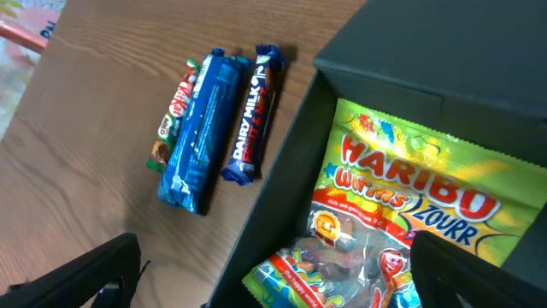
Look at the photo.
Question: Per the end effector's camera, does it need to go up or down to point at the blue packet located at (223, 68)? Tell me briefly.
Answer: Needs to go up.

Question: left or right of the jaws: the blue packet located at (223, 68)
Tell me briefly.
Answer: left

Question: Estimate how much forward motion is left before the fingertips come level with the blue packet located at (223, 68). Tell me briefly.
Answer: Something like 0.222 m.

